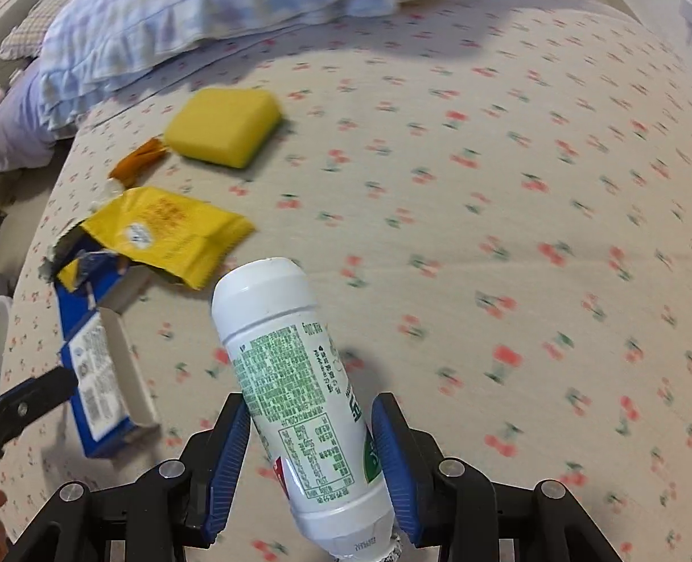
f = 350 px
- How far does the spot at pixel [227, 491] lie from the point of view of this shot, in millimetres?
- 72 millimetres
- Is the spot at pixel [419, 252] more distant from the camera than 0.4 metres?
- No
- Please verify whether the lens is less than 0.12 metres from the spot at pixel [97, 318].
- No
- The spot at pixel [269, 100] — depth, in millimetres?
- 222 millimetres
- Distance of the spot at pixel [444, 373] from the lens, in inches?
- 6.1 inches
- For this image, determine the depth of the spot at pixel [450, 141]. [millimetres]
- 203 millimetres
